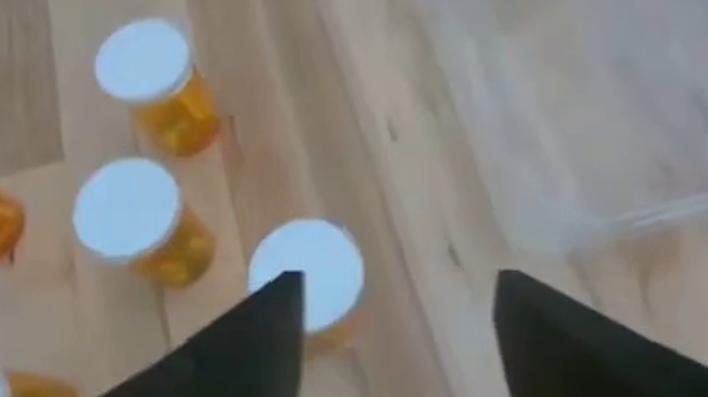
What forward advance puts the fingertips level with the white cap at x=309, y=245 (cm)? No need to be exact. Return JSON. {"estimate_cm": 11}
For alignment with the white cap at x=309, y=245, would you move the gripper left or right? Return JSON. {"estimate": "left"}
